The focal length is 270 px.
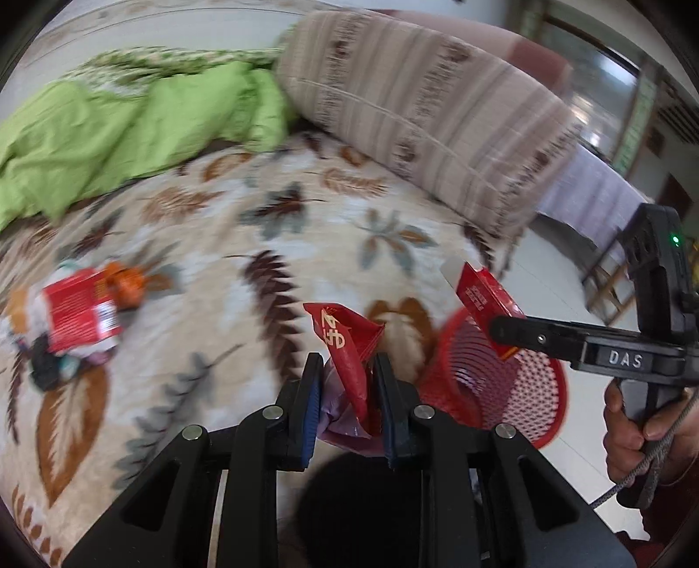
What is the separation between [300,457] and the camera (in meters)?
0.07

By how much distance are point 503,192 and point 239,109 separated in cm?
67.9

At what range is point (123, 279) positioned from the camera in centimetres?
21.6

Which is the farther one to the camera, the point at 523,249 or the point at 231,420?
the point at 523,249

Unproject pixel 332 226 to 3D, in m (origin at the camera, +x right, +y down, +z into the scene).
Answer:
(-0.025, -0.100, 0.401)

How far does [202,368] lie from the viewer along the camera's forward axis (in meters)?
0.21

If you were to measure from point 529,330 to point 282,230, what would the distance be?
1.103 feet

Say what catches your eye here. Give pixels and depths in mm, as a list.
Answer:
- red wrapper [345,345]: 94 mm

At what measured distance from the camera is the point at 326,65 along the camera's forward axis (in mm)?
486

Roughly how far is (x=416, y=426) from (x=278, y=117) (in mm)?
722

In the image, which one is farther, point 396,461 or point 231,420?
point 231,420

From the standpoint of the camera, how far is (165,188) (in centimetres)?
42.1

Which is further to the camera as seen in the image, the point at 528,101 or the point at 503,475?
the point at 528,101

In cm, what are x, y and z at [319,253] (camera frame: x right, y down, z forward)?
(-3.9, -5.0, 35.0)

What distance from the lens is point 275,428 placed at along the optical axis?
0.240 feet

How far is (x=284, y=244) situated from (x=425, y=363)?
236mm

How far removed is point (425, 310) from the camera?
12.78 inches

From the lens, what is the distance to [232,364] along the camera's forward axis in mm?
226
